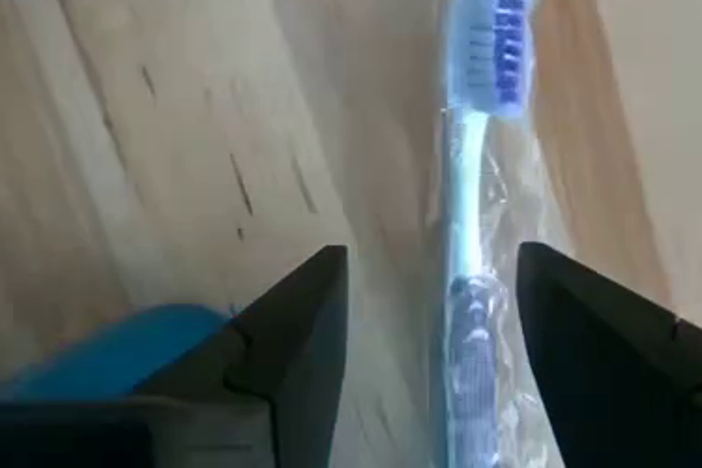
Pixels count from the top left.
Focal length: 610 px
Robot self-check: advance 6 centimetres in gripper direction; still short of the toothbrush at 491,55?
No
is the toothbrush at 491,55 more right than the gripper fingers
Yes
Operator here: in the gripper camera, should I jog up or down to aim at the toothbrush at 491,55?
Up
